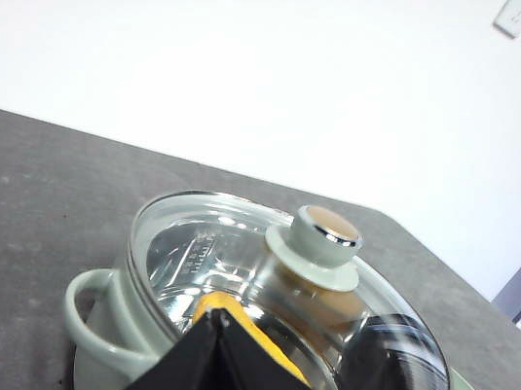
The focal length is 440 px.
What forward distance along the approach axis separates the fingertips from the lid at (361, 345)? Roughly 0.193 meters ahead of the tips.
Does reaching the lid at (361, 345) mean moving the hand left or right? Hmm, right.
